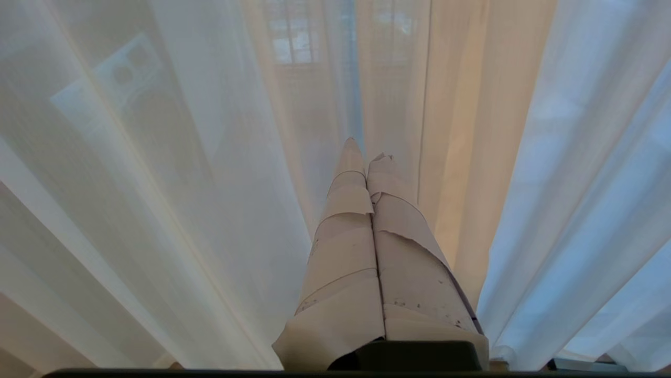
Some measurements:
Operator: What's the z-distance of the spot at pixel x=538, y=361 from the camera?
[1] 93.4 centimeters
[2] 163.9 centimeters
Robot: 1
